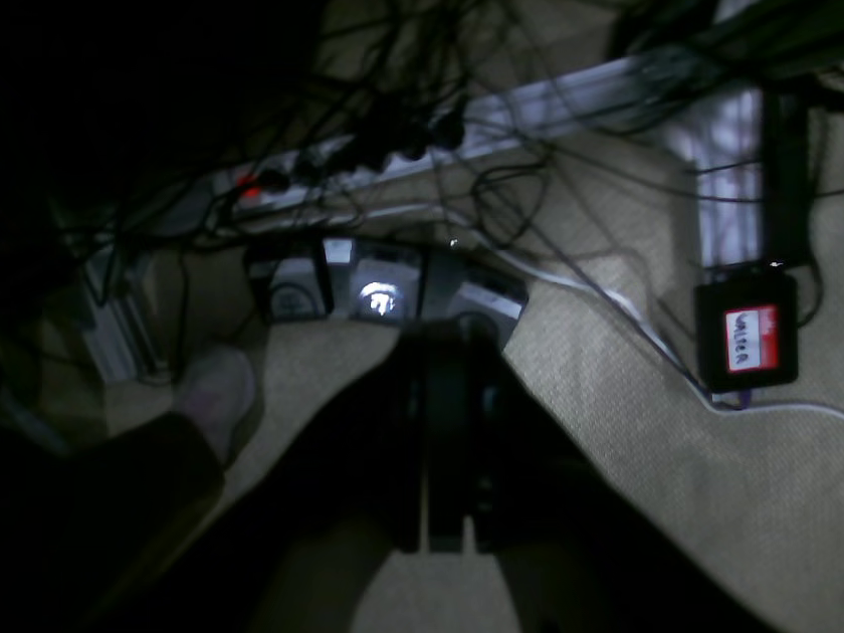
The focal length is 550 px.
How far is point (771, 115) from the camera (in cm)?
54.3
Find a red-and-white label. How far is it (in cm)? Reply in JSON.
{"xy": [752, 323], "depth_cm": 60.1}
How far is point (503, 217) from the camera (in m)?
0.678
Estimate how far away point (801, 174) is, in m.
0.557
